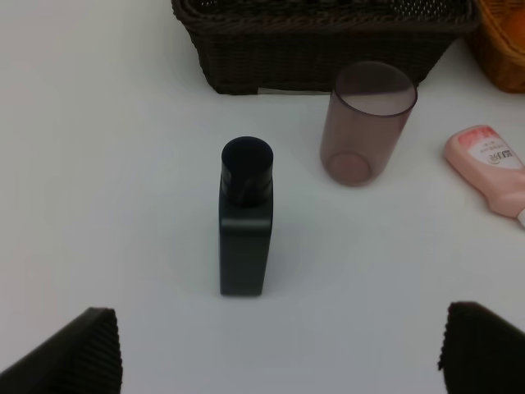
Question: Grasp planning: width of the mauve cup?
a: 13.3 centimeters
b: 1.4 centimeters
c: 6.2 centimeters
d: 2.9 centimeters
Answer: c: 6.2 centimeters

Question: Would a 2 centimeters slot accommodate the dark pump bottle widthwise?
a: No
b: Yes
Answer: a: No

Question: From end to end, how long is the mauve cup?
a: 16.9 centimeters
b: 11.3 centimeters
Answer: b: 11.3 centimeters

